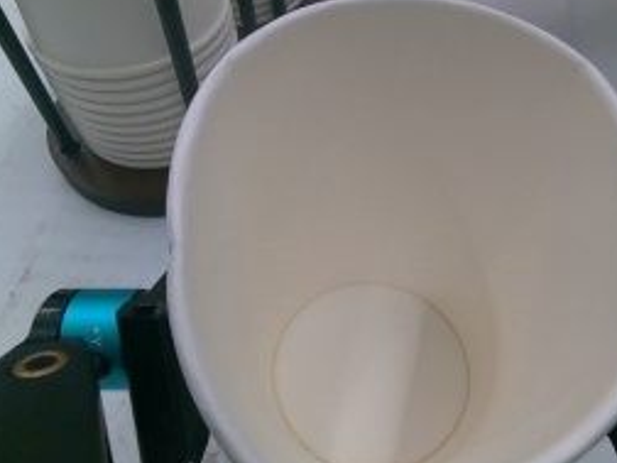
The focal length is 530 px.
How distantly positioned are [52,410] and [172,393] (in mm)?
21

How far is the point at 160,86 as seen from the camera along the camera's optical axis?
0.195 m

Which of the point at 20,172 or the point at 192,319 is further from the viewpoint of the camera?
the point at 20,172

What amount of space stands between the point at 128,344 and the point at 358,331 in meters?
0.073

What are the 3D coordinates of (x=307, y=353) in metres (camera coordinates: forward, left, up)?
(0.137, 0.000, -0.032)

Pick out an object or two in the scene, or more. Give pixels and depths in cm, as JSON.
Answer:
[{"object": "cup", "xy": [415, 265], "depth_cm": 12.8}]

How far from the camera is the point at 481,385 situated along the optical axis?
0.111 metres

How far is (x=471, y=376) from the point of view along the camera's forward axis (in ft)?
0.402

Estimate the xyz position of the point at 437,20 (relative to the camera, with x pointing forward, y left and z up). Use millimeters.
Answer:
(87, -21, 34)

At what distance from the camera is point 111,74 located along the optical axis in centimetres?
18.8

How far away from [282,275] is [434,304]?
0.044 metres

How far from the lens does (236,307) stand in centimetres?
9.3

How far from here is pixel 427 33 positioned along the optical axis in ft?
0.284

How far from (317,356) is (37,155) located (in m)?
0.183

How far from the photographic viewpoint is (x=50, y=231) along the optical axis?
22.5 cm

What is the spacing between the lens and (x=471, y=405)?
11.7cm

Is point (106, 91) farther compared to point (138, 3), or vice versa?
point (106, 91)

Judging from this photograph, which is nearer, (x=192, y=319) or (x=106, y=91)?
(x=192, y=319)
